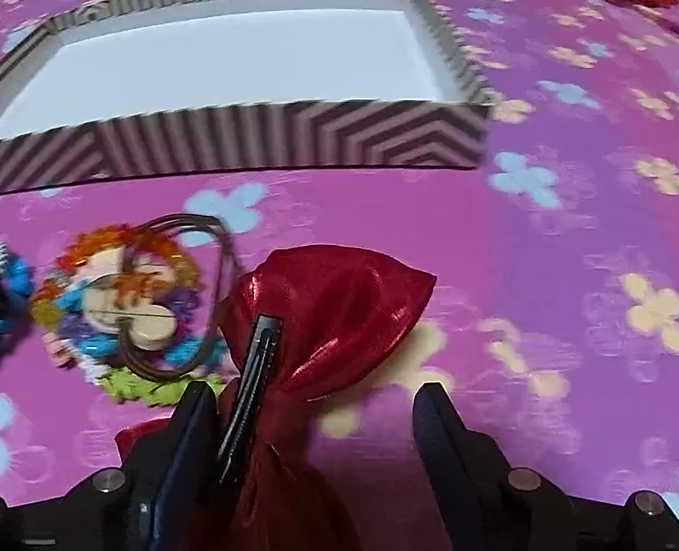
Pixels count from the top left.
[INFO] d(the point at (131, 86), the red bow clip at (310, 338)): 0.25 m
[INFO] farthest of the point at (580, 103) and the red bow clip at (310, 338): the point at (580, 103)
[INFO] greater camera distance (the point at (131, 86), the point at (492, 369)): the point at (131, 86)
